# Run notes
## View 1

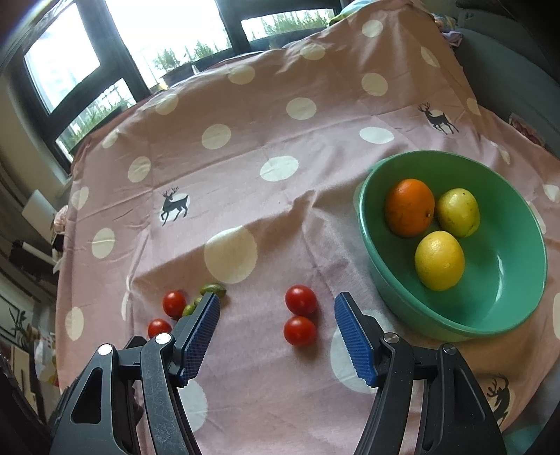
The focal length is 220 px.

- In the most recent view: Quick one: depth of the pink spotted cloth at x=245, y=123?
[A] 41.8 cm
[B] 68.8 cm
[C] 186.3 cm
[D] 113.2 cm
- [A]
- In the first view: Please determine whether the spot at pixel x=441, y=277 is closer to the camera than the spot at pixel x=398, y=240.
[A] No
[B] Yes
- [B]
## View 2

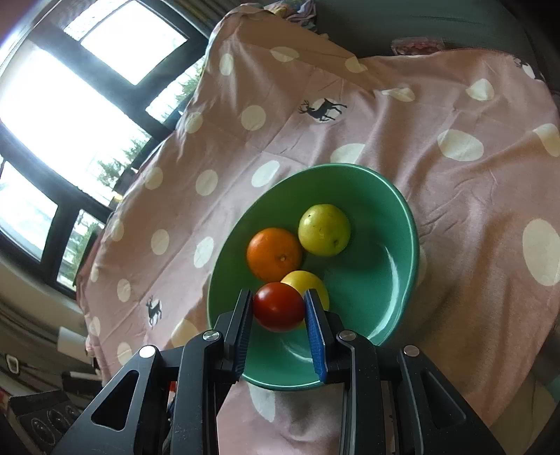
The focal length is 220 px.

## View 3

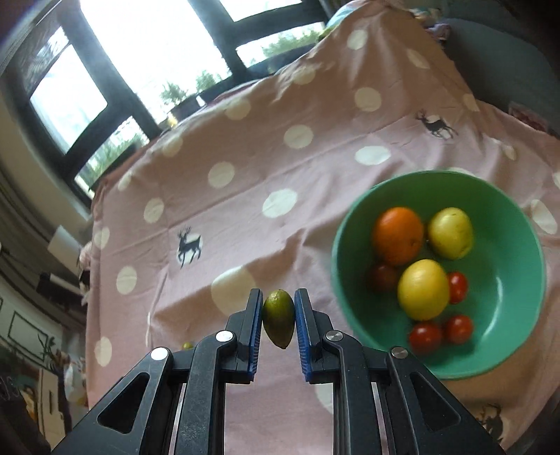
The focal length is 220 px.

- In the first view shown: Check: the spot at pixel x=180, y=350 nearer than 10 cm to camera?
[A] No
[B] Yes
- [B]
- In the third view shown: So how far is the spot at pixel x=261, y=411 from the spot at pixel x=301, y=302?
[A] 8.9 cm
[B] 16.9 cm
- [B]
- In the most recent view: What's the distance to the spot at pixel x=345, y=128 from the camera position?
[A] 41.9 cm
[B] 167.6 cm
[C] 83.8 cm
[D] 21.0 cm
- [A]
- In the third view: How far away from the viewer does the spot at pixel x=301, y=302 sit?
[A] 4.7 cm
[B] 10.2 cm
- [B]
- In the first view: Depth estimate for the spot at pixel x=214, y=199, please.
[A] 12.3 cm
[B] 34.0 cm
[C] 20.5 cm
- [B]
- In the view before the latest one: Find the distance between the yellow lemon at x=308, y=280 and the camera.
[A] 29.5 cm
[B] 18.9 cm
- [B]
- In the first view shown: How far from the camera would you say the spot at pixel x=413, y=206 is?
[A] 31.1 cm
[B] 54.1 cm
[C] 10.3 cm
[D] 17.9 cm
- [D]
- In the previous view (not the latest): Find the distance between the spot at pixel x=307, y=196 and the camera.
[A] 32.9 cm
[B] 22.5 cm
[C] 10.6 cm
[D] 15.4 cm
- [B]
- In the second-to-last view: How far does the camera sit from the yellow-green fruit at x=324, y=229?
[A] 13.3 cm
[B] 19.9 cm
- [B]
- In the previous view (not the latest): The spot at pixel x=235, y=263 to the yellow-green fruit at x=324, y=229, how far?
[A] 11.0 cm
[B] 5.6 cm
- [A]
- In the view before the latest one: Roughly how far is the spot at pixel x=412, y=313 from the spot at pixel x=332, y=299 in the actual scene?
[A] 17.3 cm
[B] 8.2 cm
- [B]
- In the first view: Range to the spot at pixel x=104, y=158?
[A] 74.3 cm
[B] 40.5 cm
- [B]
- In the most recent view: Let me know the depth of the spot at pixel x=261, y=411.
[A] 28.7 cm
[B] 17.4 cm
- [B]
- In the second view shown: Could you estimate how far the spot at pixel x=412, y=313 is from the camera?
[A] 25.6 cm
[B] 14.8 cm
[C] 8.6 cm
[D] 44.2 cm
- [B]
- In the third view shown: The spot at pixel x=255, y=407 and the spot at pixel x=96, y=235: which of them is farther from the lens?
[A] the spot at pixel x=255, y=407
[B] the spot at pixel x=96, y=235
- [B]
